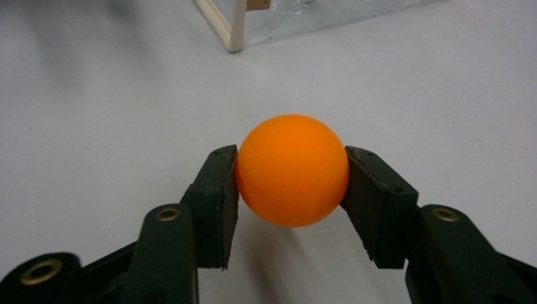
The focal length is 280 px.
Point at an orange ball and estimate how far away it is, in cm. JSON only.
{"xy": [291, 169], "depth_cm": 7.1}
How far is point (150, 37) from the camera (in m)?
0.19
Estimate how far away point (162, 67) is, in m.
0.18
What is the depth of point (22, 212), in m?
0.12
